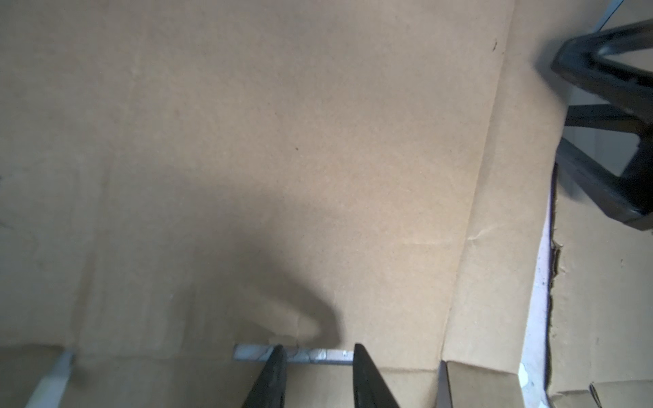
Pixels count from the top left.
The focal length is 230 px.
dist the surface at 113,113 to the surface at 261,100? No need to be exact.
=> 0.05 m
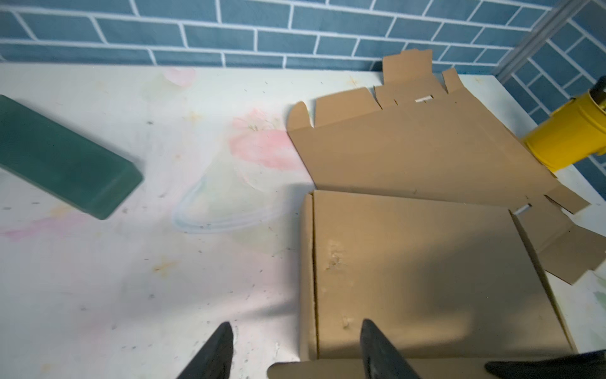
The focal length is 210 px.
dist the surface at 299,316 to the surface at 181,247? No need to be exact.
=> 0.16 m
